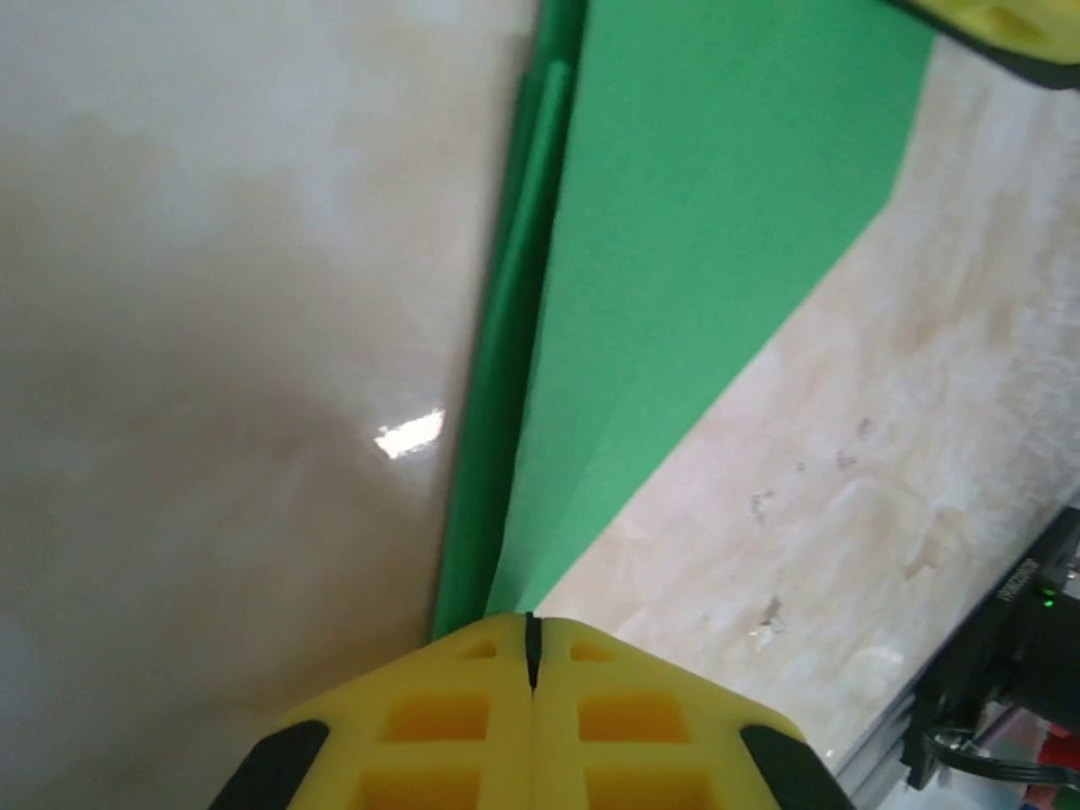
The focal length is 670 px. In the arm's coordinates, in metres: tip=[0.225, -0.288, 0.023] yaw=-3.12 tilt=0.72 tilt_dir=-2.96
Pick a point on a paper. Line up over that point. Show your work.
Paper: pixel (709, 253)
Going straight down, the gripper lands at: (498, 624)
Error right in the picture ≈ 0.043 m
Error up in the picture ≈ 0.051 m
Picture right, in the arm's axes = (cos(yaw), sin(yaw)) = (cos(-3.12), sin(-3.12)) = (-1.000, -0.022)
Picture up, in the arm's axes = (-sin(yaw), cos(yaw)) = (0.022, -1.000)
Move = error right × picture right + error up × picture up = 0.043 × (-1.000, -0.022) + 0.051 × (0.022, -1.000) = (-0.042, -0.052) m
Goal = tip + move = (0.225, -0.288) + (-0.042, -0.052) = (0.183, -0.340) m
Distance to move = √((-0.042)² + (-0.052)²) = 0.067 m
Lined up before the move (within 0.02 m)? 0.067 ≥ 0.02, so no
